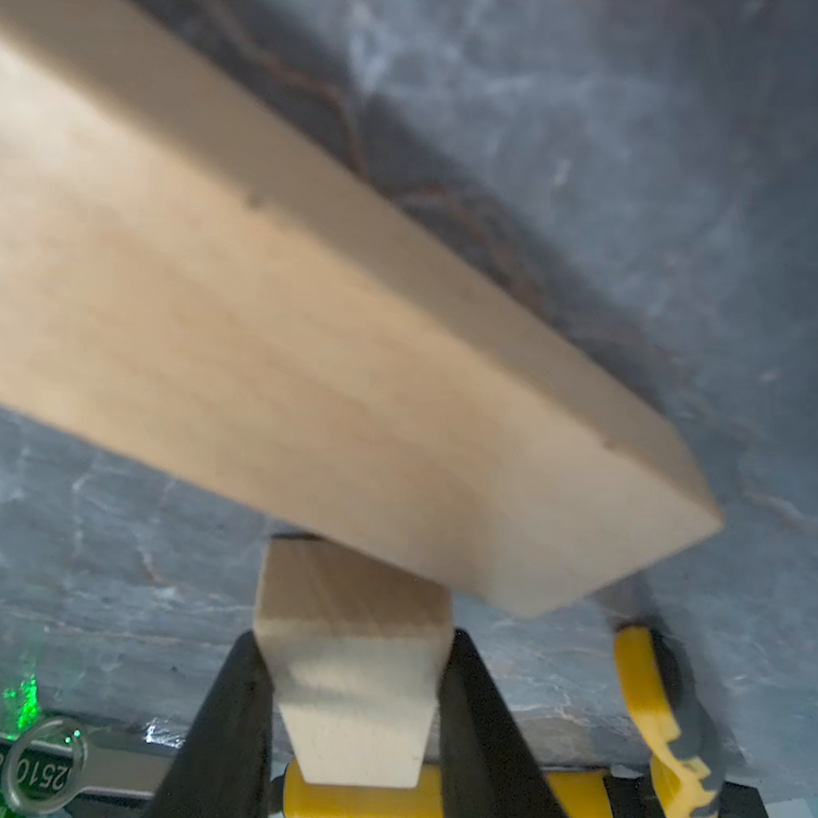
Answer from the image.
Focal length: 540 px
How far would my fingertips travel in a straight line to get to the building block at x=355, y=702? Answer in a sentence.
Measured at the fingertips, my distance to the building block at x=355, y=702 is 0.4 cm.
